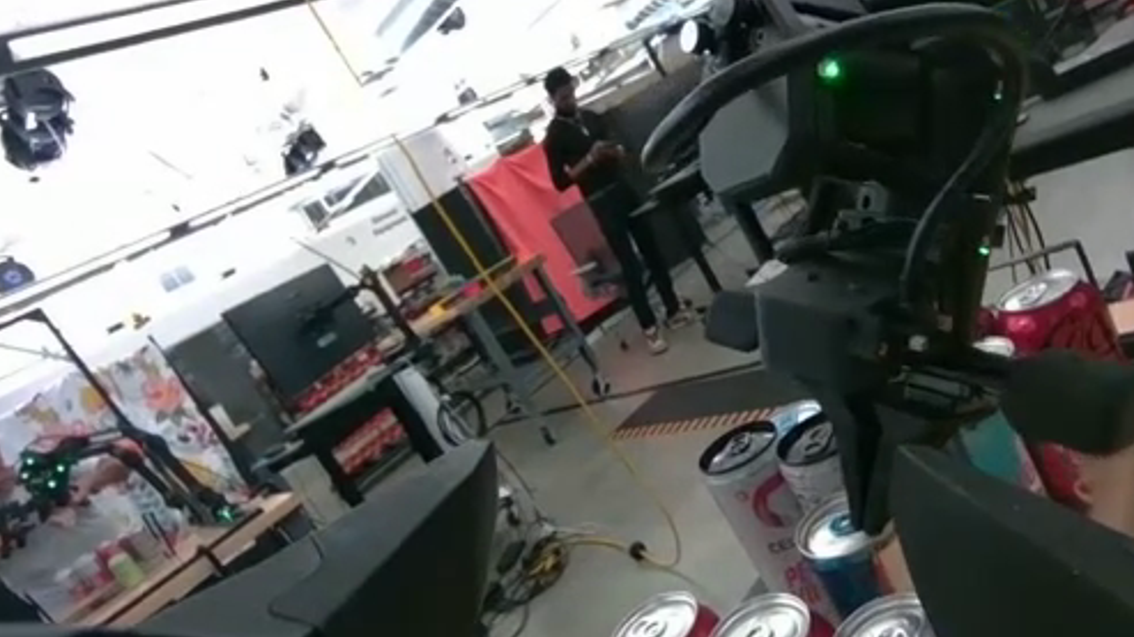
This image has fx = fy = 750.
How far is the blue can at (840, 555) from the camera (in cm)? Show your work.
Real size ~ 3.2 cm
Opposite edges: (811, 572), (870, 540)
Apparent size = sqrt((870 - 811)**2 + (572 - 540)**2) = 67 px
Distance = focal length * real size / apparent size = 750 * 3.2 / 67 = 35.8 cm
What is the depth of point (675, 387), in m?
4.115
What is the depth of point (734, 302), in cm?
35.6
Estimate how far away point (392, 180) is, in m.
4.709
